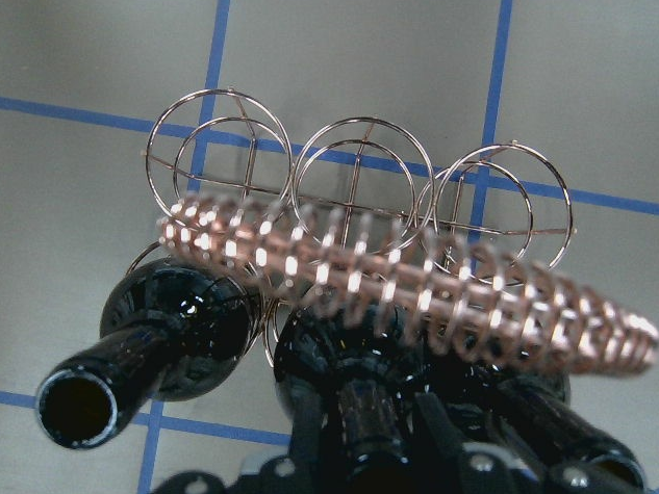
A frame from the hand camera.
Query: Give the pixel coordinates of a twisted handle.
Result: (412, 278)
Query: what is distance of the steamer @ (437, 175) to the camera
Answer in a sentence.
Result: I can't spot any steamer.
